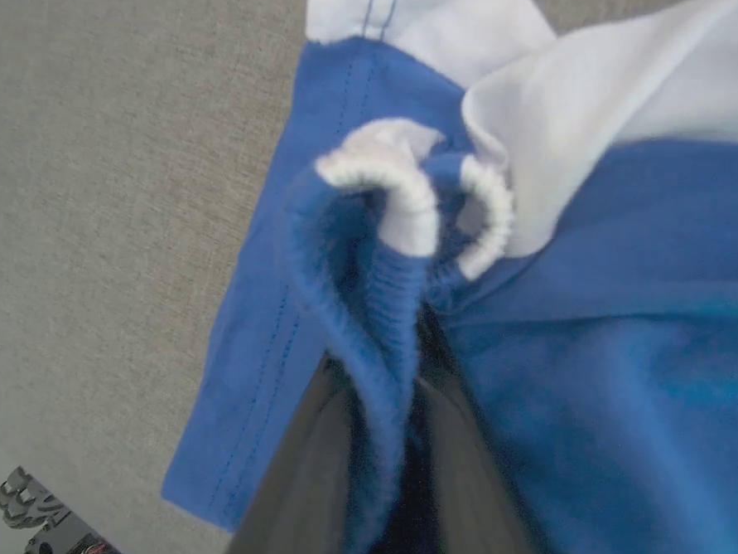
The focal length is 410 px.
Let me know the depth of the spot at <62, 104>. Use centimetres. It's 15.4 cm away.
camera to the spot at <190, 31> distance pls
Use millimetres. Maybe 134 mm.
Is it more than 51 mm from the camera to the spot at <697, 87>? yes
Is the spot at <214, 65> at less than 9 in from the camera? yes
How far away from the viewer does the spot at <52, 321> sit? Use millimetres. The spot at <52, 321> sits about 160 mm away.
